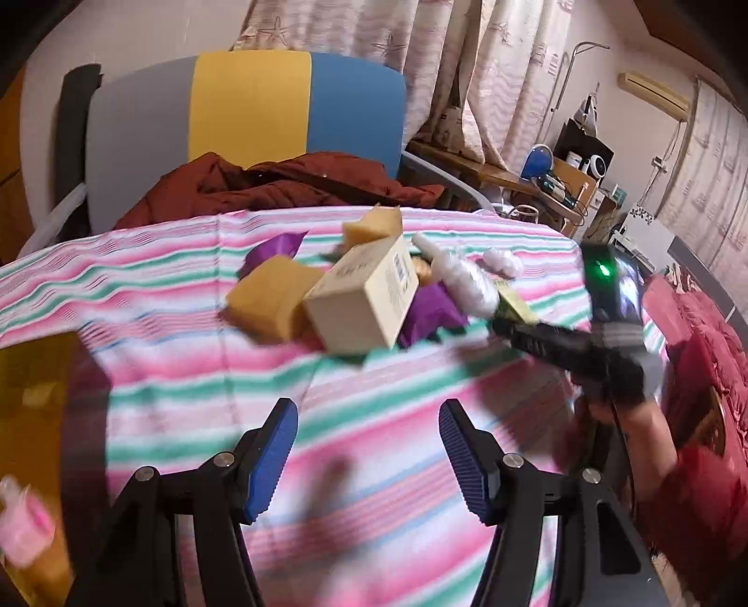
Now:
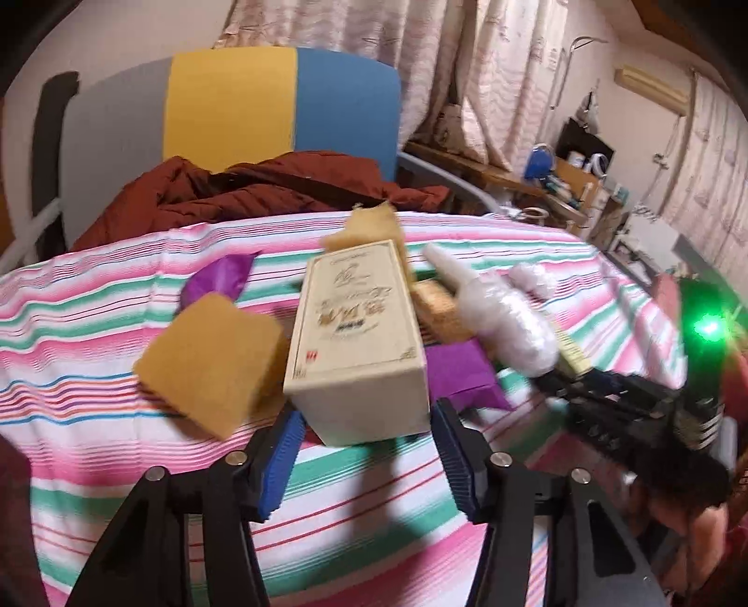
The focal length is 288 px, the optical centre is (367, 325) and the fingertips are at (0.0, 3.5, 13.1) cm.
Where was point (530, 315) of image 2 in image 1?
[479, 274]
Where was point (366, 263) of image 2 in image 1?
[377, 246]
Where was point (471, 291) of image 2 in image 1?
[440, 260]
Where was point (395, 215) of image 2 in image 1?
[400, 212]
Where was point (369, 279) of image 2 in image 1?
[378, 255]
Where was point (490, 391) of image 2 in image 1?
[448, 314]
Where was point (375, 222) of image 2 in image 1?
[386, 218]
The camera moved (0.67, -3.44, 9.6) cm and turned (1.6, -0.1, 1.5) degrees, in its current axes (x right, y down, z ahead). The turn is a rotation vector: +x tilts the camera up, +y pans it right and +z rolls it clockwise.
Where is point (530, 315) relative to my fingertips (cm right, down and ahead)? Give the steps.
Same point in image 1: (479, 274)
Lens distortion: too large to triangulate
Estimated depth ≈ 15.2 cm
Right of the camera ≈ 9.7 cm
Down from the camera ≈ -0.6 cm
Offset = (right, down, depth) - fingertips = (9.7, -0.6, 15.2) - (0.0, 3.5, 13.1) = (9.7, -4.1, 2.1) cm
If I closed now, would that point be between the fingertips? no
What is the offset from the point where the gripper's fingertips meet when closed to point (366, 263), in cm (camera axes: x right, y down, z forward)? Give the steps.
Same point in image 1: (377, 246)
Lens distortion: too large to triangulate
Estimated depth ≈ 14.4 cm
Right of the camera = (x - centre x) · depth / focal length = (366 - 367) · 14.4 / 288 = -0.1 cm
Down from the camera = (y - centre y) · depth / focal length = (263 - 325) · 14.4 / 288 = -3.1 cm
Offset = (right, down, depth) - fingertips = (-0.1, -3.1, 14.4) - (0.0, 3.5, 13.1) = (-0.1, -6.6, 1.3) cm
If I closed now, would that point be between the fingertips? no
